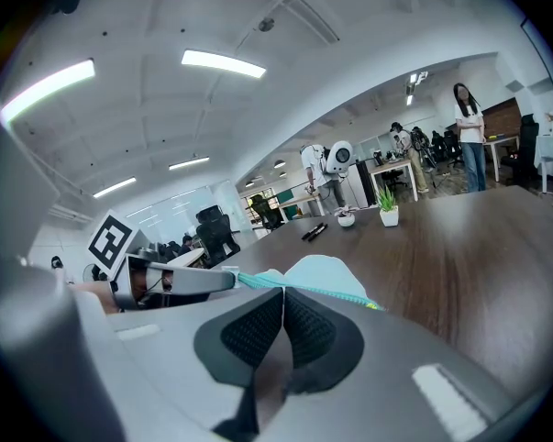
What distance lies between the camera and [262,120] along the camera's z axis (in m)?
3.205

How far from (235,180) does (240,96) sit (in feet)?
10.361

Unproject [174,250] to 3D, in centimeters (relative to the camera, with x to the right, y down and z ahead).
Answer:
(-313.8, 91.6, 372.4)

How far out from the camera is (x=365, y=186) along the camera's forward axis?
2242 millimetres

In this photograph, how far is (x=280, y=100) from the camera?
2598 millimetres

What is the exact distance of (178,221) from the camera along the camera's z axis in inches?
165.49

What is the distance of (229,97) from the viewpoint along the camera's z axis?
2599mm

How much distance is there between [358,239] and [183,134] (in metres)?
4.745

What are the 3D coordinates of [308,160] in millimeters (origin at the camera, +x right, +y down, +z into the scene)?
(437, -844, 1783)

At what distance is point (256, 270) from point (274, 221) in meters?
2.596

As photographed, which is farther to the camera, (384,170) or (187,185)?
(187,185)

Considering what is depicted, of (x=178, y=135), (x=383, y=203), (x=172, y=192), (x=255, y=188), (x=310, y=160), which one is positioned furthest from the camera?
(x=255, y=188)

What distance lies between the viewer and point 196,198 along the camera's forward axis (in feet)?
15.297

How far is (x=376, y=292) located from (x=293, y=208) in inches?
129.89

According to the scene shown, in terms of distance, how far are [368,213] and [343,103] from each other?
2.584 meters

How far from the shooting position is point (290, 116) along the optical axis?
2.667 meters

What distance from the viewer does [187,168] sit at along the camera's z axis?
14.378 feet

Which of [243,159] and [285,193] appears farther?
[243,159]

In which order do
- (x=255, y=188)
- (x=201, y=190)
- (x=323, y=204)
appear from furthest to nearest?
(x=255, y=188), (x=201, y=190), (x=323, y=204)

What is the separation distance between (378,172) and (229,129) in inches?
174.93

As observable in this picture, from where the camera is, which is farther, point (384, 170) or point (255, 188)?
point (255, 188)

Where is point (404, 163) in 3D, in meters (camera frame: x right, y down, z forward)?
(2.172, -0.982, 1.704)

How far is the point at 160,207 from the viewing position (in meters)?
3.859
